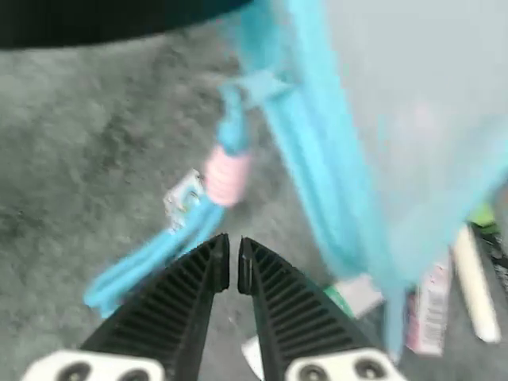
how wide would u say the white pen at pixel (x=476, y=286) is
~1.5 centimeters
